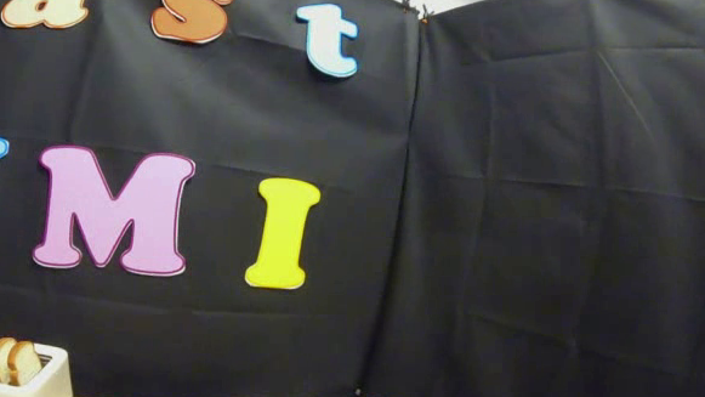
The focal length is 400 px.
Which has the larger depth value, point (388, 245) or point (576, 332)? point (388, 245)
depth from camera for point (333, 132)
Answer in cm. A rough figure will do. approx. 107 cm
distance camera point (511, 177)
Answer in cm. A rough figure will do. approx. 94 cm
